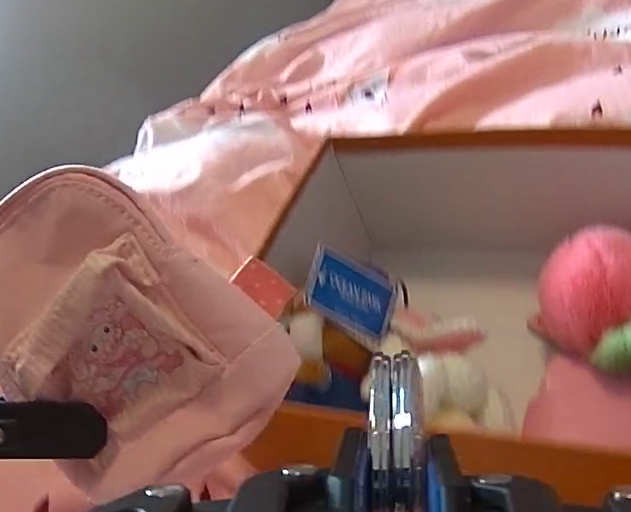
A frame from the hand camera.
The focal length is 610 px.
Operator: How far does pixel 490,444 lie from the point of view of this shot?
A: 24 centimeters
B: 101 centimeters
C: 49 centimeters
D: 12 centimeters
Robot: A
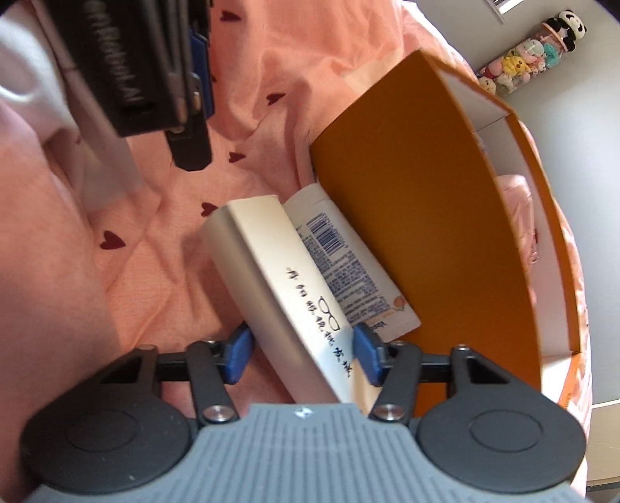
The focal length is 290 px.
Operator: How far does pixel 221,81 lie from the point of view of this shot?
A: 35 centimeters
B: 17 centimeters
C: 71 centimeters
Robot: B
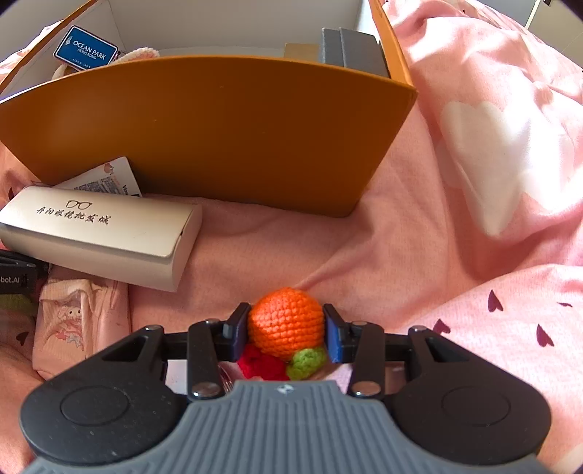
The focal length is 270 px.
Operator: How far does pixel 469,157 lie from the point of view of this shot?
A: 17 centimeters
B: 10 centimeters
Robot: A
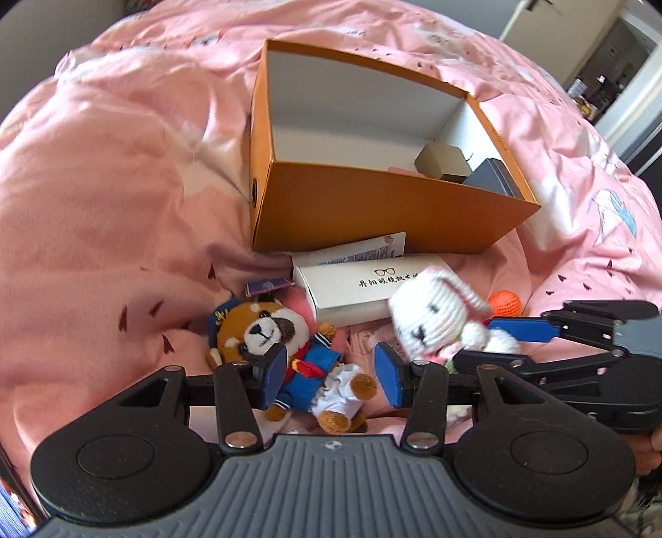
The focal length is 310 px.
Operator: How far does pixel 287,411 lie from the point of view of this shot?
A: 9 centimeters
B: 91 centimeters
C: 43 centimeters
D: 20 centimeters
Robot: D
